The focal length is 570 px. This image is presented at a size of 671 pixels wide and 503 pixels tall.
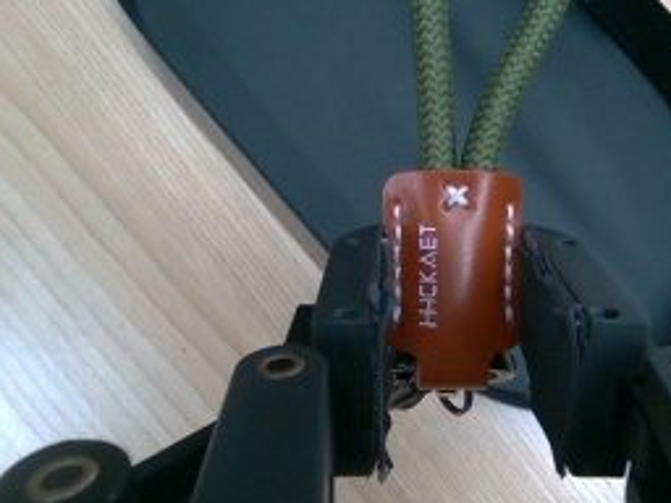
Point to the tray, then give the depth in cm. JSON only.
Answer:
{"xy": [281, 72], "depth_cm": 23.6}

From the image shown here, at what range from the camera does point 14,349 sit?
23.1 cm

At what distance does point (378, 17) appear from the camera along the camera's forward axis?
9.25 inches

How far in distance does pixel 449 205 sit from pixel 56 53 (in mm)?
218

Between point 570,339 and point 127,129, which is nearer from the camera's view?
point 570,339

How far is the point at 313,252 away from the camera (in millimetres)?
226

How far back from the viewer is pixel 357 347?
7.4 cm

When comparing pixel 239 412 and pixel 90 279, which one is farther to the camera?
pixel 90 279

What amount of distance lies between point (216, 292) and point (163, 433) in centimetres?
5.6

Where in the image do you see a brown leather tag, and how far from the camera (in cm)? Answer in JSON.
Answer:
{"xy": [454, 268], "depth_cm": 8.3}

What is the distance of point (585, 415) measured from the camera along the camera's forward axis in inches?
2.83

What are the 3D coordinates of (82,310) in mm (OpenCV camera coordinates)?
(-96, 22, 231)

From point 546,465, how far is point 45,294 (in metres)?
0.203

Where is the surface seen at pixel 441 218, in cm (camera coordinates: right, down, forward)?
(1.6, -0.5, 8.3)

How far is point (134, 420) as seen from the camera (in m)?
0.225

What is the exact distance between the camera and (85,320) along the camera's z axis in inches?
9.06

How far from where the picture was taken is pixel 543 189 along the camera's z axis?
0.220 meters

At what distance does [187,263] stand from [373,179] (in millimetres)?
80
